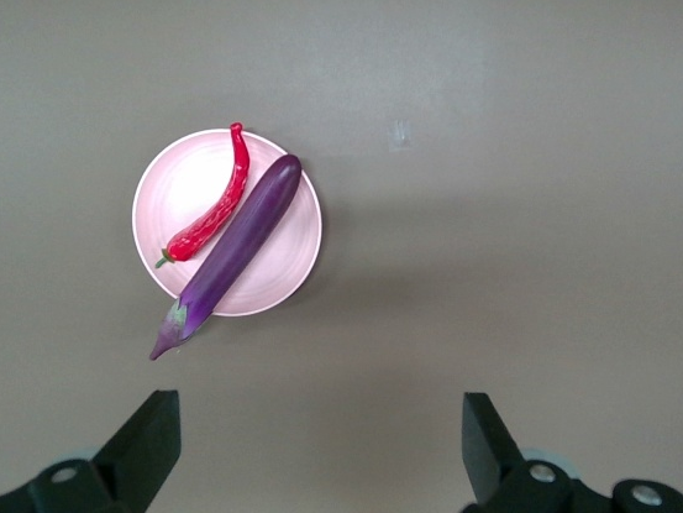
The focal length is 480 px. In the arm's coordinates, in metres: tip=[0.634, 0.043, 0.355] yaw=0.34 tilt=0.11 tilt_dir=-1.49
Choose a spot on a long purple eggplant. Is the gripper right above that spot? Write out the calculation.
Long purple eggplant: pixel (246, 234)
Where the gripper would land: (353, 212)
Error right in the image ≈ -0.106 m
Error up in the image ≈ -0.011 m
Image right, in the arm's axes = (cos(yaw), sin(yaw)) = (cos(0.34), sin(0.34)) = (0.943, 0.333)
Image up, in the arm's axes = (-sin(yaw), cos(yaw)) = (-0.333, 0.943)
Move = error right × image right + error up × image up = -0.106 × (0.943, 0.333) + (-0.011) × (-0.333, 0.943) = (-0.096, -0.046) m
Goal = tip + move = (0.634, 0.043) + (-0.096, -0.046) = (0.538, -0.003) m
Length of the move = √((-0.096)² + (-0.046)²) = 0.106 m
Lined up (within 0.02 m)? 0.106 ≥ 0.02, so no
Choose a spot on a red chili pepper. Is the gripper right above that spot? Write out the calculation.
Red chili pepper: pixel (185, 244)
Where the gripper would land: (353, 212)
Error right in the image ≈ -0.175 m
Error up in the image ≈ -0.025 m
Image right, in the arm's axes = (cos(yaw), sin(yaw)) = (cos(0.34), sin(0.34)) = (0.943, 0.333)
Image up, in the arm's axes = (-sin(yaw), cos(yaw)) = (-0.333, 0.943)
Move = error right × image right + error up × image up = -0.175 × (0.943, 0.333) + (-0.025) × (-0.333, 0.943) = (-0.157, -0.082) m
Goal = tip + move = (0.634, 0.043) + (-0.157, -0.082) = (0.477, -0.039) m
Length of the move = √((-0.157)² + (-0.082)²) = 0.177 m
Lined up (within 0.02 m)? 0.177 ≥ 0.02, so no
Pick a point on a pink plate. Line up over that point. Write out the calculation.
Pink plate: pixel (185, 178)
Where the gripper would land: (353, 212)
Error right in the image ≈ -0.177 m
Error up in the image ≈ 0.042 m
Image right, in the arm's axes = (cos(yaw), sin(yaw)) = (cos(0.34), sin(0.34)) = (0.943, 0.333)
Image up, in the arm's axes = (-sin(yaw), cos(yaw)) = (-0.333, 0.943)
Move = error right × image right + error up × image up = -0.177 × (0.943, 0.333) + 0.042 × (-0.333, 0.943) = (-0.181, -0.019) m
Goal = tip + move = (0.634, 0.043) + (-0.181, -0.019) = (0.453, 0.024) m
Length of the move = √((-0.181)² + (-0.019)²) = 0.182 m
Lined up to begin with (within 0.02 m)? 0.182 ≥ 0.02, so no
